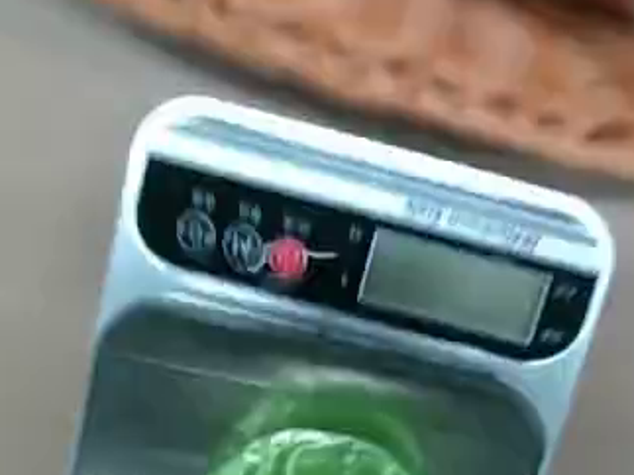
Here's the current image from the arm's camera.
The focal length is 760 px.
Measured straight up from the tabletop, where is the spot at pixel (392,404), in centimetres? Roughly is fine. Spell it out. Two centimetres
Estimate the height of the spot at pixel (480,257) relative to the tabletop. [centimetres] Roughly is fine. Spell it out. Two centimetres
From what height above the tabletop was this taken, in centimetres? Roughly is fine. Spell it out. Twenty-four centimetres
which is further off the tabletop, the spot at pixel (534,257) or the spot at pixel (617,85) The spot at pixel (617,85)
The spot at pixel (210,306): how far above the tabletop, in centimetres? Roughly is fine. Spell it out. Two centimetres
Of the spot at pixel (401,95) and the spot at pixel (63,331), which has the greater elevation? The spot at pixel (401,95)
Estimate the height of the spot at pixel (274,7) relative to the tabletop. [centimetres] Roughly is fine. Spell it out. Six centimetres
